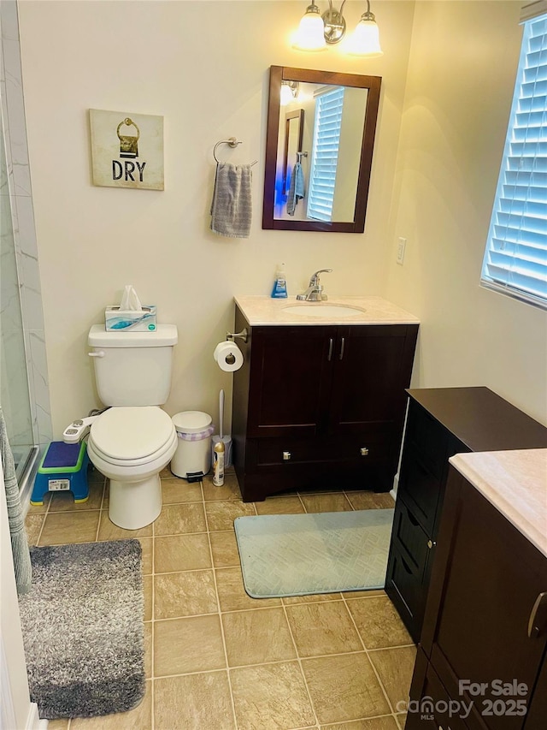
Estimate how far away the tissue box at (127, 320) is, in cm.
261.5
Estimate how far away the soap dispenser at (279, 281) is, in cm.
280.9
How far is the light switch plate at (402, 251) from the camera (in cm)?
276.2
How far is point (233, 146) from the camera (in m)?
2.600
